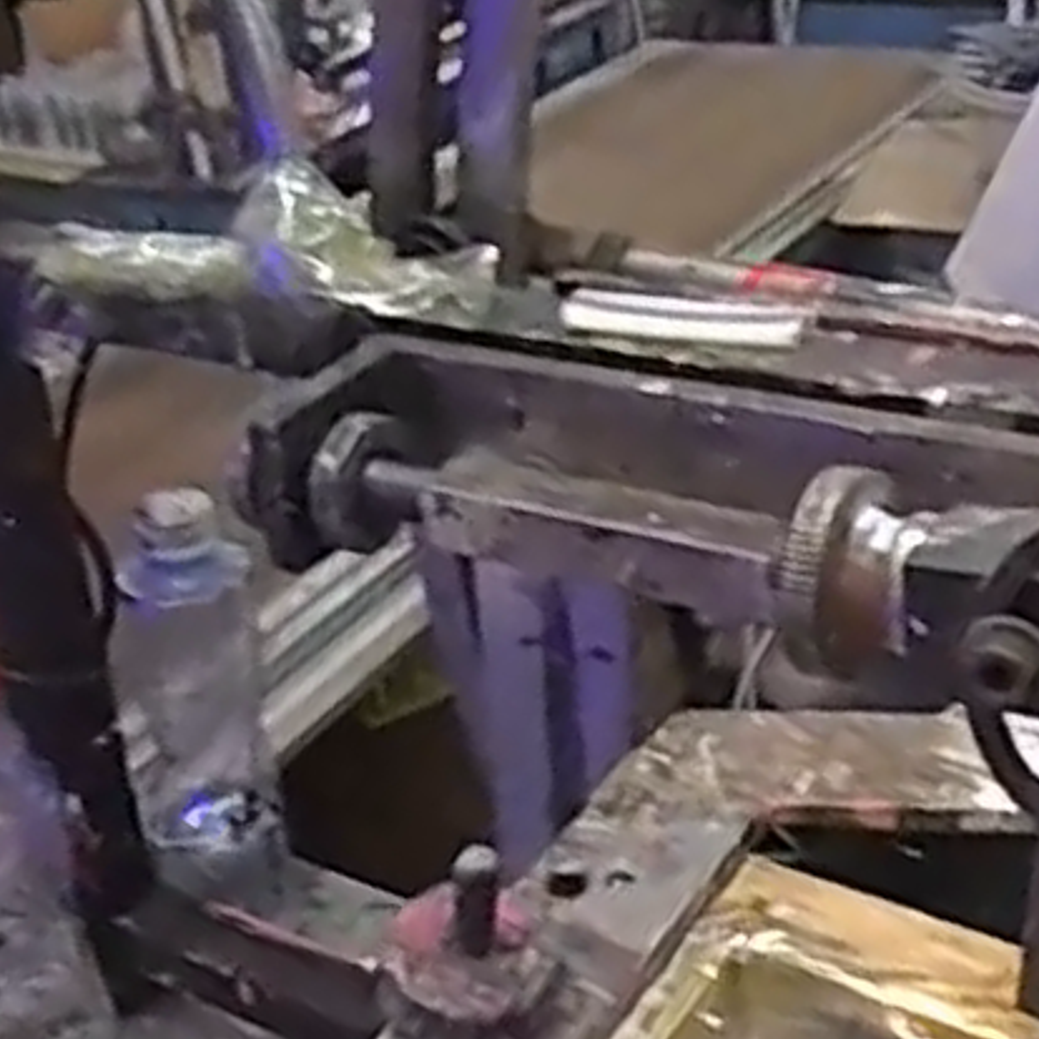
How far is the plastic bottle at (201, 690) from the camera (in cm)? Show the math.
Endpoints: (167, 489), (222, 894)
True span ≈ 17.9 cm
Span in the image = sqrt((222 - 167)^2 + (894 - 489)^2) = 409 px
Focal length ≈ 1690 px
Distance = focal length * true span / span in the image = 1690 * 17.9 / 409 = 74.0 cm
